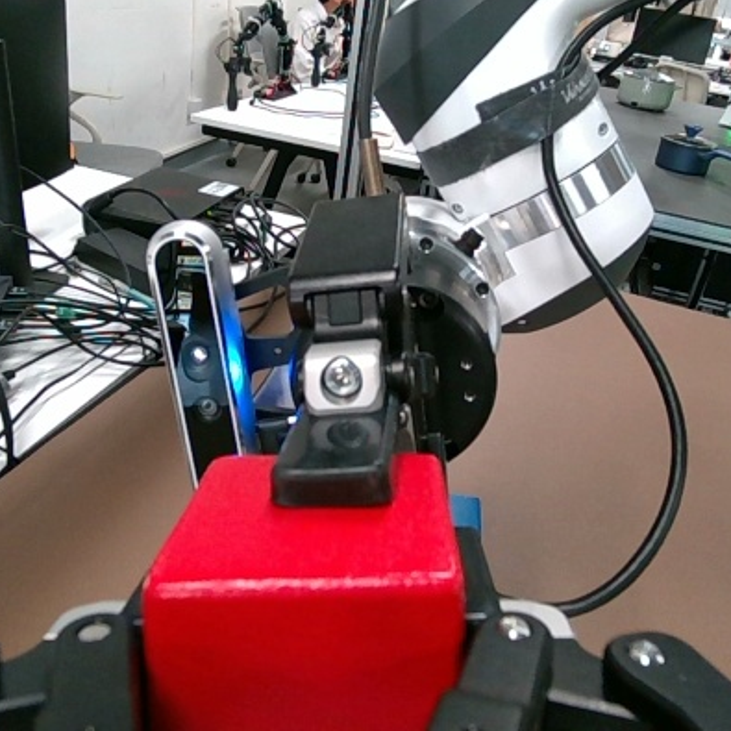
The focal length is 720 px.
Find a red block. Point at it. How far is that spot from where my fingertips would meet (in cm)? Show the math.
Where the fingertips would meet: pixel (323, 565), depth ≈ 16.4 cm
Red block: pixel (295, 619), depth ≈ 10.6 cm
Ahead = object depth - fingertip depth = 10.6 - 16.4 = -5.8 cm
Right of the fingertips ≈ -0.1 cm
Down from the fingertips ≈ -1.4 cm
Straight-line distance = √(ahead² + right² + down²) = √((-5.8)² + (-0.1)² + (-1.4)²) = 6.0 cm
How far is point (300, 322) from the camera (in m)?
0.149
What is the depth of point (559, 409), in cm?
90.2
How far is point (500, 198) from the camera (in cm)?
37.0
